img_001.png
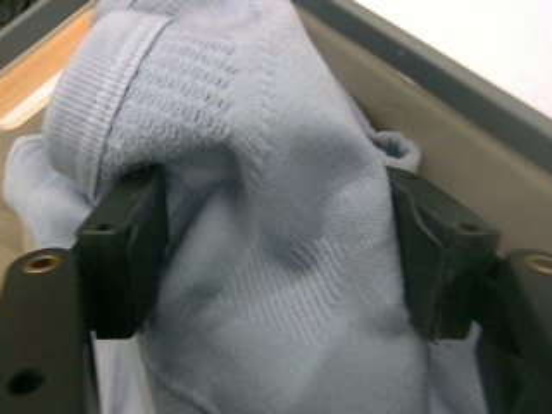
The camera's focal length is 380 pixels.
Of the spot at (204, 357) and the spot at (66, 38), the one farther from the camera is the spot at (66, 38).
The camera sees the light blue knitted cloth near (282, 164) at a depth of 3.6 in.
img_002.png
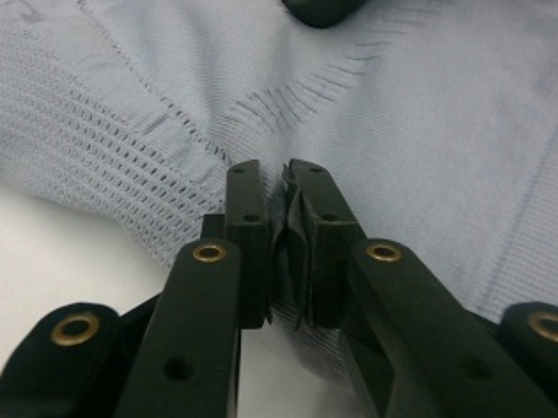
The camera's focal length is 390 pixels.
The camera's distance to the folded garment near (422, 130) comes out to 4.5 in.
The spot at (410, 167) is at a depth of 4.3 in.
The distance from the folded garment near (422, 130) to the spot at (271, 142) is 1.7 in.
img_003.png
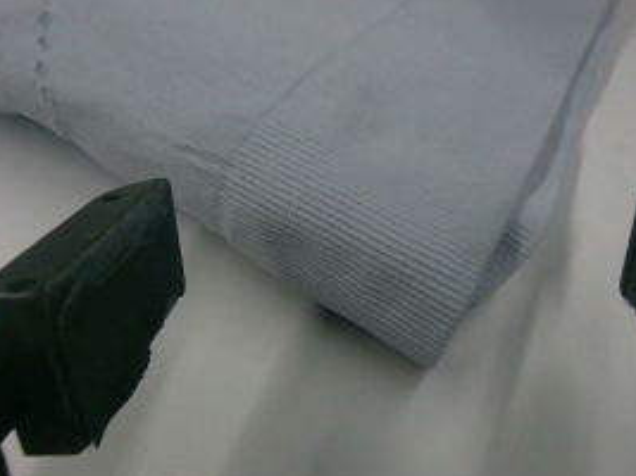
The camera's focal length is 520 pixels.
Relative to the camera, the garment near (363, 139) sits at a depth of 4.7 in.
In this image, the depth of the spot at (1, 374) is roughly 2.6 in.
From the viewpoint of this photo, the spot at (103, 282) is 3.0 in away.
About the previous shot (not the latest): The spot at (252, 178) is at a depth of 3.8 in.
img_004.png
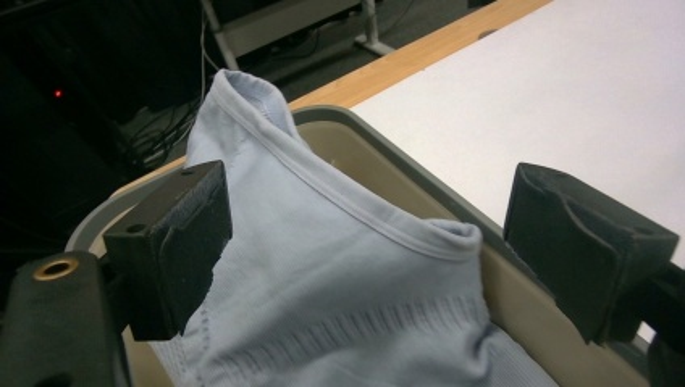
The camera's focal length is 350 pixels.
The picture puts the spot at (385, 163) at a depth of 8.8 in.
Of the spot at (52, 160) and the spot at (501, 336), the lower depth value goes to the spot at (501, 336).
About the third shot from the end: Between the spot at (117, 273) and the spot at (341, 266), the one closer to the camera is the spot at (341, 266).
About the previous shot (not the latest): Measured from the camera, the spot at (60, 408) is 2.7 in away.
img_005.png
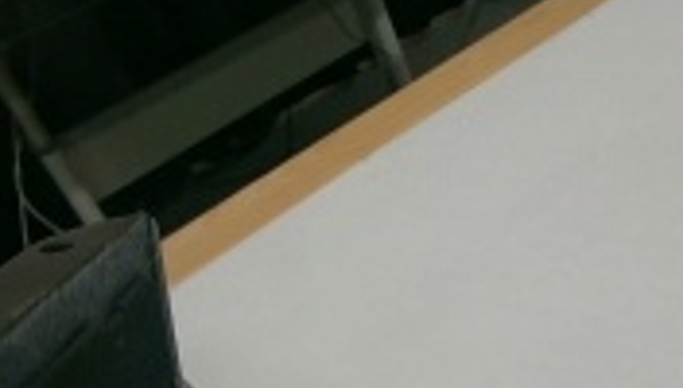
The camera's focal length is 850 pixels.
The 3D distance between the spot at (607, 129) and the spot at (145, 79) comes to 58.9 in.
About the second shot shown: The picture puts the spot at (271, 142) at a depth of 4.5 in.
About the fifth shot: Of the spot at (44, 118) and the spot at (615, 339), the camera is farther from the spot at (44, 118).
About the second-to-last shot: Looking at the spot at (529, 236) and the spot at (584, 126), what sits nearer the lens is the spot at (529, 236).
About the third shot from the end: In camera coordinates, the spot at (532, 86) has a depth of 5.8 in.
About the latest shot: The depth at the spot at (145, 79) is 71.8 in.
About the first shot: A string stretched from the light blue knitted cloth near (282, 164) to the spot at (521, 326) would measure 2.2 in.
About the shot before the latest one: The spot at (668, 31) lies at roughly 15.6 in from the camera.
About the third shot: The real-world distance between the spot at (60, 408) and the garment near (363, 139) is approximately 3.2 in.
